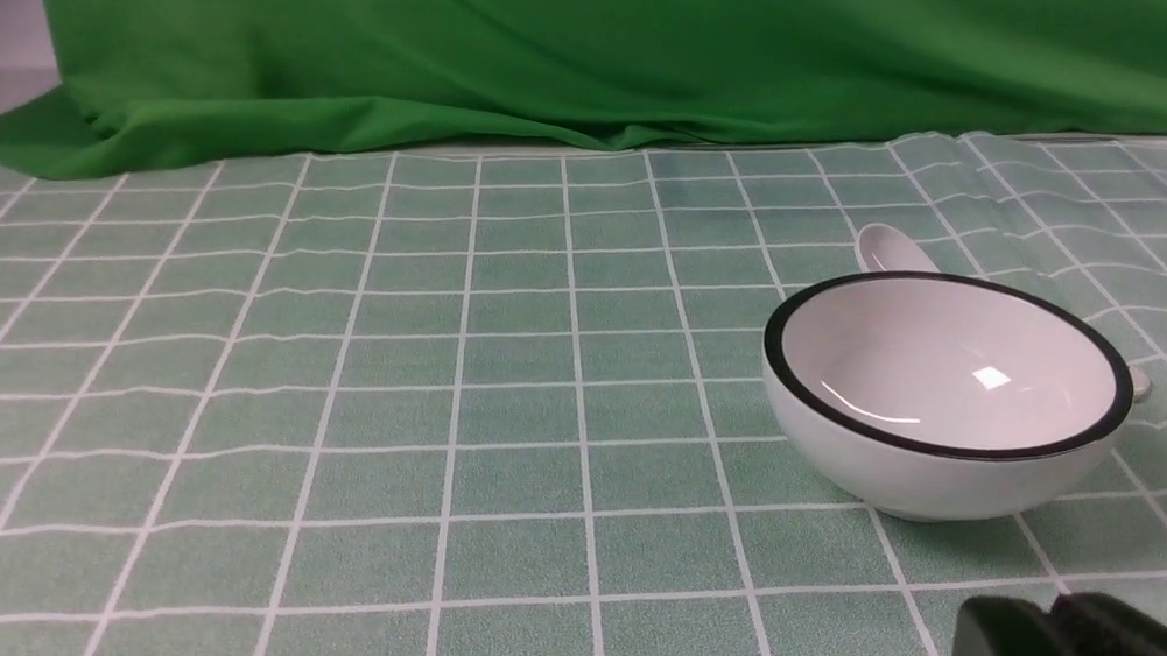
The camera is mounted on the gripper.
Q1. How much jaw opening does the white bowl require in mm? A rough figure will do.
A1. 103mm.

